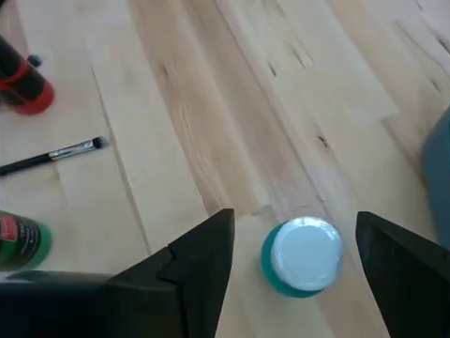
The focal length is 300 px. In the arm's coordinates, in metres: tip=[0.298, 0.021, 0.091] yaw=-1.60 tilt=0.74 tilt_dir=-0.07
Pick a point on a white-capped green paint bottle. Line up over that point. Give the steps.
White-capped green paint bottle: pixel (8, 238)
Where the gripper would land: (276, 255)
Offset right in the picture ≈ -0.148 m
Offset up in the picture ≈ 0.003 m
Picture right, in the arm's axes = (cos(yaw), sin(yaw)) = (cos(-1.60), sin(-1.60)) = (-0.029, -1.000)
Picture up, in the arm's axes = (-sin(yaw), cos(yaw)) = (1.000, -0.029)
Move = offset right × picture right + offset up × picture up = -0.148 × (-0.029, -1.000) + 0.003 × (1.000, -0.029) = (0.007, 0.148) m
Target = tip + move = (0.298, 0.021) + (0.007, 0.148) = (0.305, 0.169) m
Distance to move = √(0.007² + 0.148²) = 0.148 m
Already lined up (within 0.02 m)? 0.148 ≥ 0.02, so no
